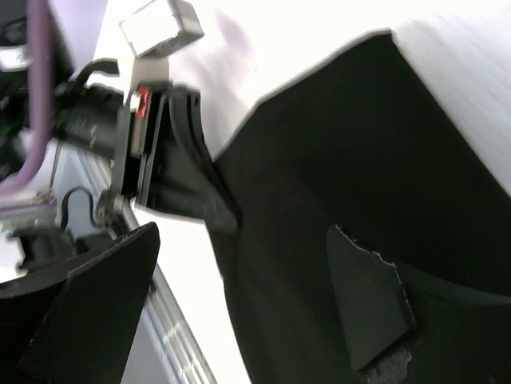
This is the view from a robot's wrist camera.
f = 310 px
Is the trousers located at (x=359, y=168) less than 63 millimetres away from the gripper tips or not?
No
